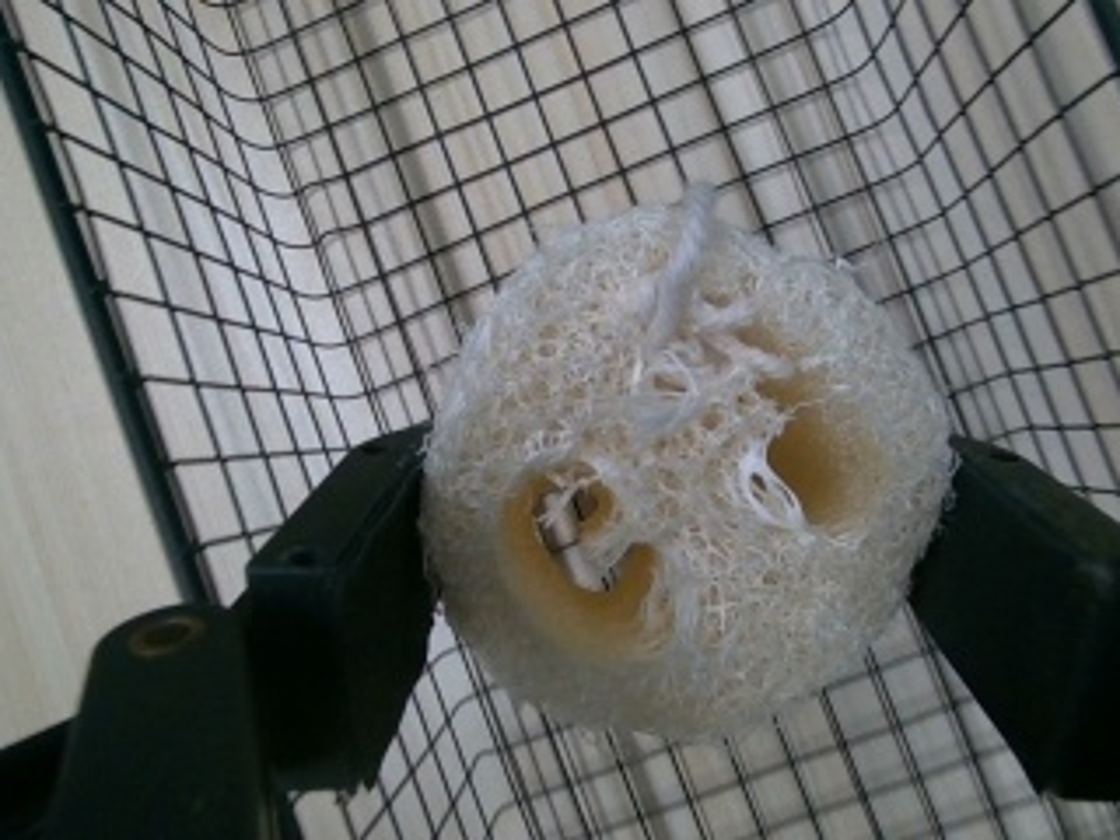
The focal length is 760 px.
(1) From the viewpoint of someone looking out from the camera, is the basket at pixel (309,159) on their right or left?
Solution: Left.
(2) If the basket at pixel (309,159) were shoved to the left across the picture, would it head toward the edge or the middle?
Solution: The edge.
